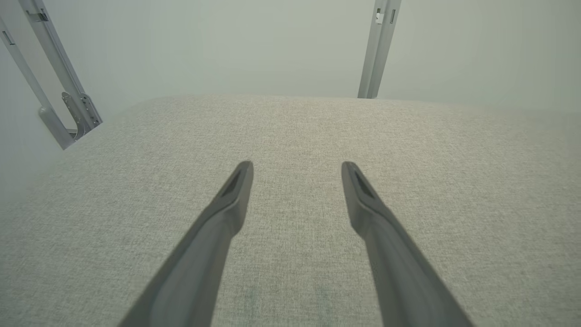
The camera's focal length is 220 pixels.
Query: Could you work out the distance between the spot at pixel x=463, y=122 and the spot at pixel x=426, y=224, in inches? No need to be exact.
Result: about 10in
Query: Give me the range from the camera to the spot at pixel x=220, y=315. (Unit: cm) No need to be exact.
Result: about 15cm
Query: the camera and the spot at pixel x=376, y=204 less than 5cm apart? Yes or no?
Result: no
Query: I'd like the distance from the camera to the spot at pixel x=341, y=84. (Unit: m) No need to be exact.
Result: about 0.72m
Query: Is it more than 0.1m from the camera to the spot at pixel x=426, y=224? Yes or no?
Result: yes
